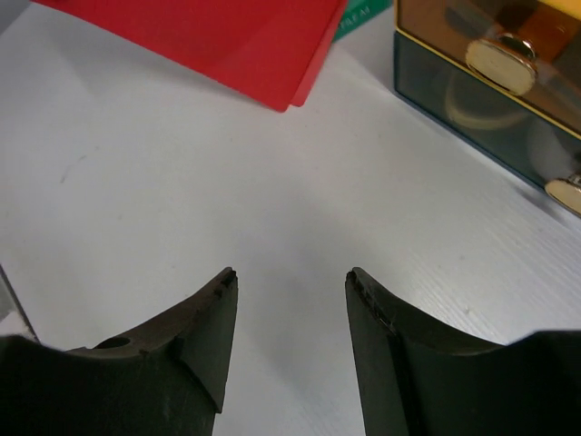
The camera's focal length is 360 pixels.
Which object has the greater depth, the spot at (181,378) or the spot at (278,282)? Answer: the spot at (278,282)
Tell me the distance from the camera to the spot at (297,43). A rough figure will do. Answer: 0.33 meters
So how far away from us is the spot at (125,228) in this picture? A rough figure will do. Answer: 0.37 meters
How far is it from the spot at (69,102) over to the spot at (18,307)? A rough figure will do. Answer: 0.24 meters
